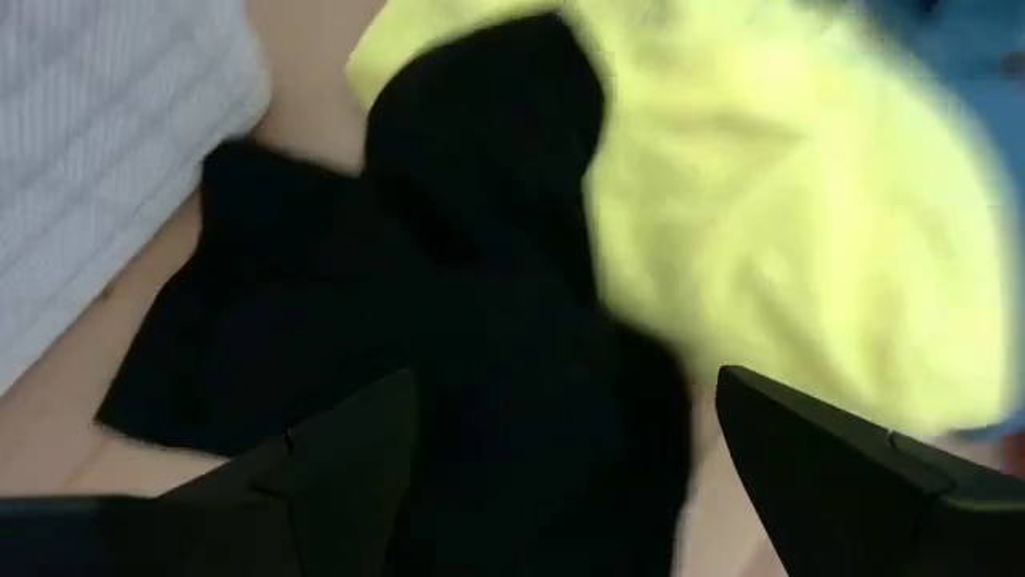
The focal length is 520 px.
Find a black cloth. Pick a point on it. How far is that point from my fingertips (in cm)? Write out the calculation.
Where the fingertips would meet: pixel (564, 384), depth ~ 11.0 cm
Black cloth: pixel (410, 265), depth ~ 18.8 cm
Forward = object depth - fingertip depth = 18.8 - 11.0 = 7.8 cm
Right of the fingertips ~ -4.8 cm
Down from the fingertips ~ -2.9 cm
Straight-line distance = sqrt(forward**2 + right**2 + down**2) = sqrt(7.8**2 + (-4.8)**2 + (-2.9)**2) = 9.6 cm
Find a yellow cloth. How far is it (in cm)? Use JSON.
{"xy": [795, 185], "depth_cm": 16.4}
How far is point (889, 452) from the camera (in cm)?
6.7
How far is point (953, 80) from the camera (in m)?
0.193
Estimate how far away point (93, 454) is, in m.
0.199
